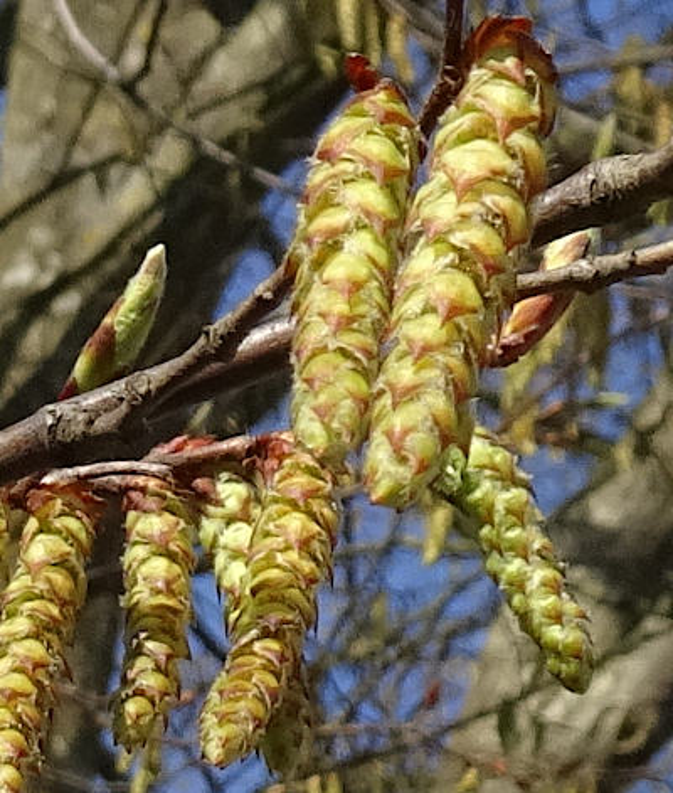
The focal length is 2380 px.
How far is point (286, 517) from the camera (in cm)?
14.8
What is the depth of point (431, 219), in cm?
12.7
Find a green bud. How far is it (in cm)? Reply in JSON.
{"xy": [121, 329], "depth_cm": 17.4}
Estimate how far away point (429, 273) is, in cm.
12.4
